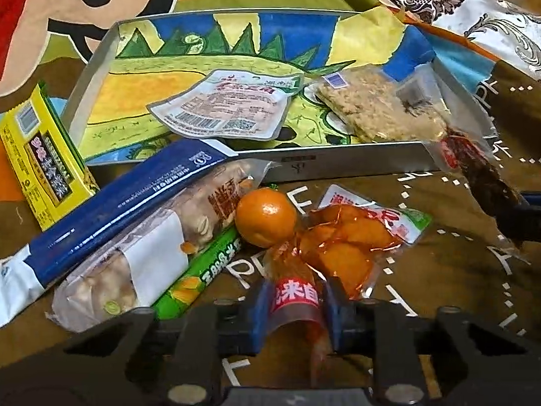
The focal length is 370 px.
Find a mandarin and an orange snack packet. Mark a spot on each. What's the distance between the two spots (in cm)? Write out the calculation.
Mandarin: at (266, 217), depth ≈ 19.0 cm
Orange snack packet: at (349, 236), depth ≈ 18.9 cm
Difference across the image ≈ 4.4 cm
Depth difference = 19.0 − 18.9 = 0.1 cm
Distance = √(difference across the image² + depth difference²) = √(4.4² + 0.1²) = 4.4 cm
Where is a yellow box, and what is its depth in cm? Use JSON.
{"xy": [45, 156], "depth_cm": 20.0}
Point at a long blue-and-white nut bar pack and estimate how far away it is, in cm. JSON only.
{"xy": [114, 221], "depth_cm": 17.5}
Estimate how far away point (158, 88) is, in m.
0.332
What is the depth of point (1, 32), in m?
0.300
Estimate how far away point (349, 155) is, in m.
0.250
